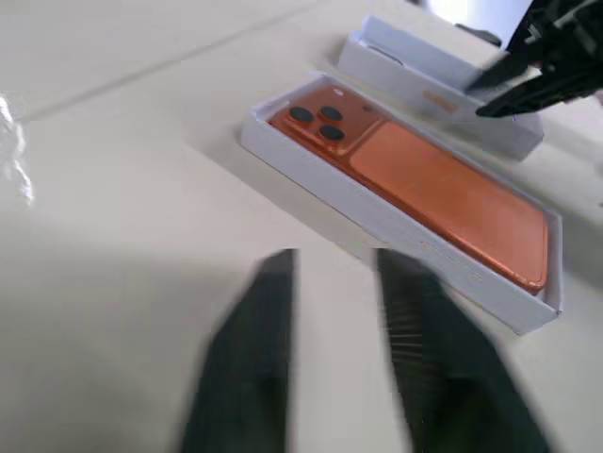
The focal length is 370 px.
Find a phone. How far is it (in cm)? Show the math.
Location: (419, 176)
Opposite edges: (300, 99), (546, 259)
Size in pixels = √((546 − 300)² + (259 − 99)²) = 293 px
Real size ≈ 15.6 cm
Depth = focal length × real size ÷ size in pixels = 370 × 15.6 ÷ 293 = 19.7 cm
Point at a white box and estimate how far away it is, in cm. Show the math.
Location: (524, 311)
Opposite edges: (274, 98), (562, 290)
Size in pixels = √((562 − 274)² + (290 − 98)²) = 346 px
Real size ≈ 17.5 cm
Depth = focal length × real size ÷ size in pixels = 370 × 17.5 ÷ 346 = 18.7 cm
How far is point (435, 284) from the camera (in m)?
0.078
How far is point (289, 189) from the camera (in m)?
0.195
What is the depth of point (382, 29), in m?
0.360
